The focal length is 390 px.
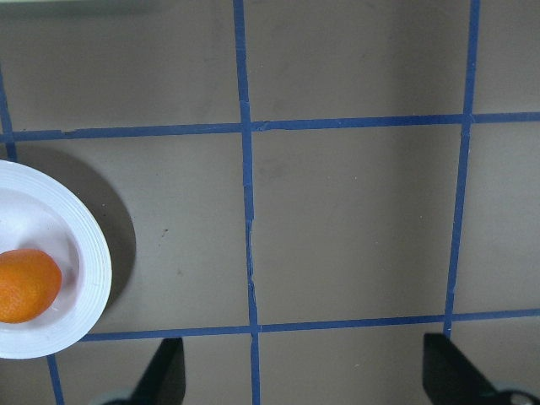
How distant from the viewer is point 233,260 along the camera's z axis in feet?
1.461

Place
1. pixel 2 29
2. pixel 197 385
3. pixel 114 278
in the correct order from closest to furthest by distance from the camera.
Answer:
pixel 2 29 < pixel 114 278 < pixel 197 385

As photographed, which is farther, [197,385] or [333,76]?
[197,385]

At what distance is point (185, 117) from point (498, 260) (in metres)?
0.396

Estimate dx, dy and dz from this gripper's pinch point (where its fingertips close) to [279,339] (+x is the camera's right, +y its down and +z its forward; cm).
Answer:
(-0.5, 11.0, 31.4)

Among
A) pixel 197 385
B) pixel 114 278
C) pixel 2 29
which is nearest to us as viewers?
pixel 2 29

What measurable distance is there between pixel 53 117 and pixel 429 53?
1.281 feet

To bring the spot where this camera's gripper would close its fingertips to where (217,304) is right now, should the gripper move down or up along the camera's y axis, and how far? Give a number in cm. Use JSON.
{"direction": "down", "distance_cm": 6.2}

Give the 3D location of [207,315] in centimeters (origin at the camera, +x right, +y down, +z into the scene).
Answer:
(-8.0, 13.7, 46.1)

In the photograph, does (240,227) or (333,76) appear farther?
(240,227)

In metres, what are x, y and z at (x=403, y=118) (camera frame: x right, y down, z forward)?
(0.137, -0.087, 0.415)

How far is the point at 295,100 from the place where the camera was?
40.5cm

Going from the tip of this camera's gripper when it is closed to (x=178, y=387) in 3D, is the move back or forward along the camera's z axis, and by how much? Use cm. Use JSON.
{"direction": "back", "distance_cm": 2.3}

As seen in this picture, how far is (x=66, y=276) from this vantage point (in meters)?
0.433

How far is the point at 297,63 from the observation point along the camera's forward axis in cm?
39.6

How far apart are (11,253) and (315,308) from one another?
333 millimetres

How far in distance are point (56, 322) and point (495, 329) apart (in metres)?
0.521

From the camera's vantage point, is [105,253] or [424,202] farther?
[424,202]

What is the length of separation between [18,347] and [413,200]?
0.466 meters

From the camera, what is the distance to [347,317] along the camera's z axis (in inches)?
18.55

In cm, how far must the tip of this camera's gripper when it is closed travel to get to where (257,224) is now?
28.0

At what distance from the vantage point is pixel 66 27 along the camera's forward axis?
37.6 cm

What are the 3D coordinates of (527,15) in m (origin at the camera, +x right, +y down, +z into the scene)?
(0.258, -0.188, 0.395)

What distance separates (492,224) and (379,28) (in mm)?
256

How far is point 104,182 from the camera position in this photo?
41.5 centimetres

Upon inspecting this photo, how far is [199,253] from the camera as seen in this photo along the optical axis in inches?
17.36

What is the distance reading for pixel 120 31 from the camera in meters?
0.380
